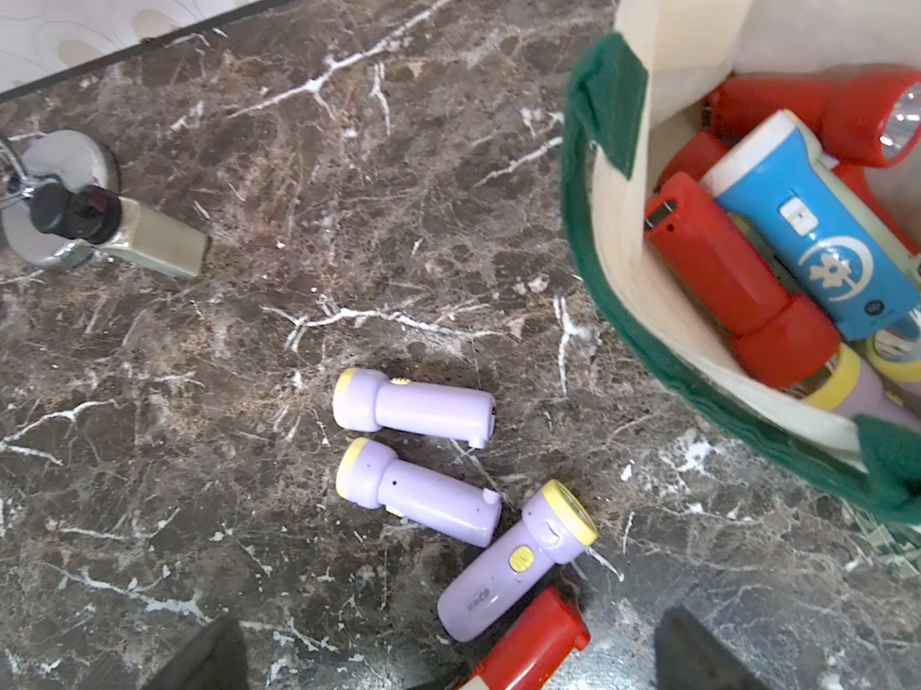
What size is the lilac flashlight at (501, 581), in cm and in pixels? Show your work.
Real size ~ 12.3 cm
Opposite edges: (449, 633), (580, 503)
Apparent size = sqrt((580 - 449)**2 + (633 - 503)**2) = 185 px
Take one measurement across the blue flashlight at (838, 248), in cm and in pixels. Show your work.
Real size ~ 11.5 cm
Opposite edges: (740, 142), (902, 317)
Apparent size = sqrt((902 - 740)**2 + (317 - 142)**2) = 238 px
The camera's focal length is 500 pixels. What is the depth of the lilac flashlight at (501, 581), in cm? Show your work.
Distance = focal length * real size / apparent size = 500 * 12.3 / 185 = 33.2 cm
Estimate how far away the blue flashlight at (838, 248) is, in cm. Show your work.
Distance = focal length * real size / apparent size = 500 * 11.5 / 238 = 24.2 cm
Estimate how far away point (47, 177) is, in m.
0.531
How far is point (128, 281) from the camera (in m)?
0.513
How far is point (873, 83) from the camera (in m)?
0.270
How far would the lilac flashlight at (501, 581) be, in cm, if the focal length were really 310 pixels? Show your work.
Distance = focal length * real size / apparent size = 310 * 12.3 / 185 = 20.6 cm
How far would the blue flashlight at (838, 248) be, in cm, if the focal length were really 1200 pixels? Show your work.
Distance = focal length * real size / apparent size = 1200 * 11.5 / 238 = 58.0 cm
